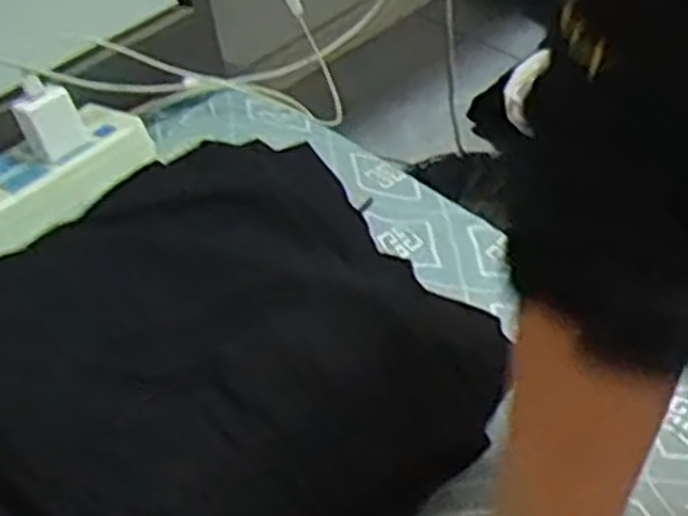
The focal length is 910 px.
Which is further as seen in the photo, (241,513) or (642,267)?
(642,267)

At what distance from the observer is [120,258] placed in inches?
20.45

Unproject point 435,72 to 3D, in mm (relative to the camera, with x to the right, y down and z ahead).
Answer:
(162, -330, 1610)

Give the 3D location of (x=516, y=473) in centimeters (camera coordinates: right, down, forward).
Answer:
(6.6, 8.3, 34.8)

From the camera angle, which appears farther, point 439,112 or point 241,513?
point 439,112

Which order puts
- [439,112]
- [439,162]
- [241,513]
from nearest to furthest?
[241,513], [439,162], [439,112]

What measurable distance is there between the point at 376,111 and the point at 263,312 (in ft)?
3.550

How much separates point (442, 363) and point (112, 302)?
0.613ft

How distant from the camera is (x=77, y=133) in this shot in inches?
29.89

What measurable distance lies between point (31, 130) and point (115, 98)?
0.286 feet

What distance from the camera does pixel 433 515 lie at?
0.518 metres

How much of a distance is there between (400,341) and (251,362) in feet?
0.283

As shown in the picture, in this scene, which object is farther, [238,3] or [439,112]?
[439,112]

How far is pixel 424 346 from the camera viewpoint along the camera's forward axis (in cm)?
51.7

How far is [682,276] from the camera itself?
81.3cm

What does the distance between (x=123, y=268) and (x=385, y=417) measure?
16.9 centimetres

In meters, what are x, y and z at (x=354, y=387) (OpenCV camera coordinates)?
(0.006, 0.071, 0.496)

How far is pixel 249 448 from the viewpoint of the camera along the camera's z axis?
46.8 centimetres

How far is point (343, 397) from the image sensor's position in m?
0.490

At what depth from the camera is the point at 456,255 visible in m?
0.697

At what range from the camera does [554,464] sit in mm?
344

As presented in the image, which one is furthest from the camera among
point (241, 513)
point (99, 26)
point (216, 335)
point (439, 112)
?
point (439, 112)
